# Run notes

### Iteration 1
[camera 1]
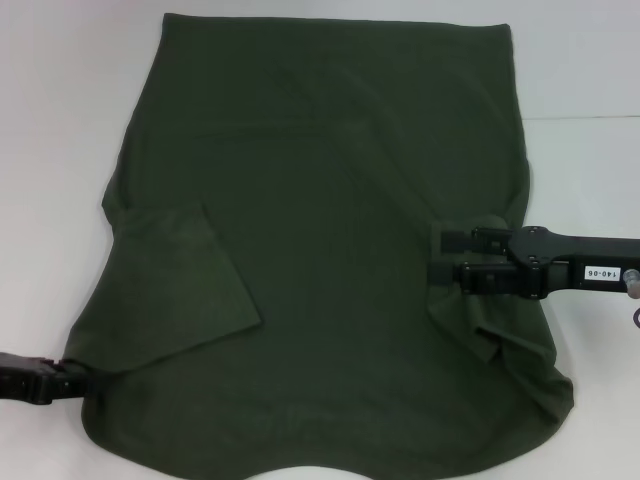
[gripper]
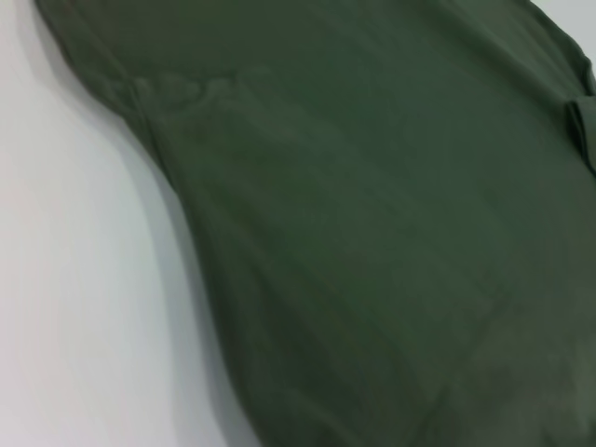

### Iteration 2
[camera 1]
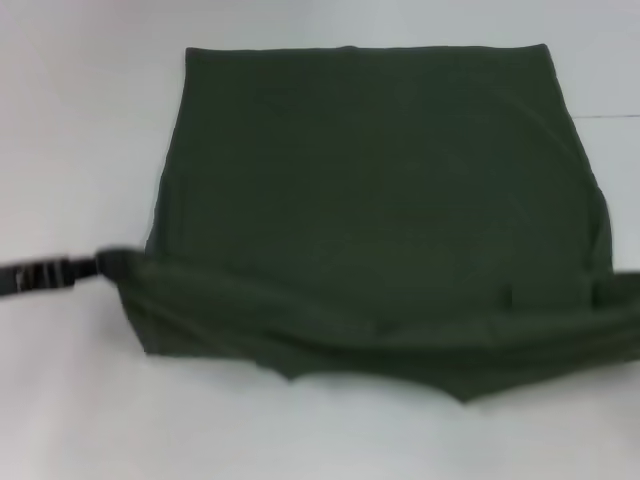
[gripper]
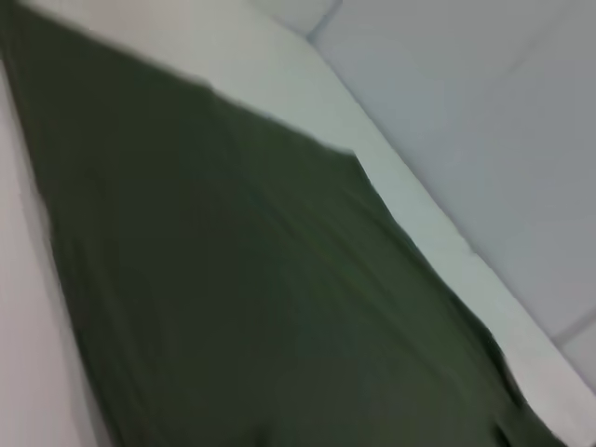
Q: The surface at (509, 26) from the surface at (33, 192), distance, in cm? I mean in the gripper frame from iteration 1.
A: About 46.8cm.
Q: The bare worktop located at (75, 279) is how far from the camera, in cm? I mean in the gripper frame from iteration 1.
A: That's 21.4cm.
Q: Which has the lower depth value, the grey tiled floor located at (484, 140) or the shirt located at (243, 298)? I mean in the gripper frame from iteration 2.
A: The nearer one is the shirt.
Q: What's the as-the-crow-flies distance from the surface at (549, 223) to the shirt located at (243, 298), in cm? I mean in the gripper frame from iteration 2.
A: approx 66.7cm
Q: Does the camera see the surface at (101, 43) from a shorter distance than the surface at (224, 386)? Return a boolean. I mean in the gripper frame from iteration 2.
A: False
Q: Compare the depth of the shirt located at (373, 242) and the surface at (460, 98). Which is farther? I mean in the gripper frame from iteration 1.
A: The surface at (460, 98) is the farther one.
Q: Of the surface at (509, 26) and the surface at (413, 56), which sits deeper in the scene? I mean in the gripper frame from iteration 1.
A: The surface at (509, 26) is the more distant one.
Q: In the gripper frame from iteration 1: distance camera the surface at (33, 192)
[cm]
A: 22.8cm from the camera.
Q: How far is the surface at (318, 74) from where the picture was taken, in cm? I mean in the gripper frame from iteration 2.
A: Roughly 106.7cm from the viewpoint.
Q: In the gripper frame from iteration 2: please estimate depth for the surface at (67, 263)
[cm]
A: 31.6cm or so.
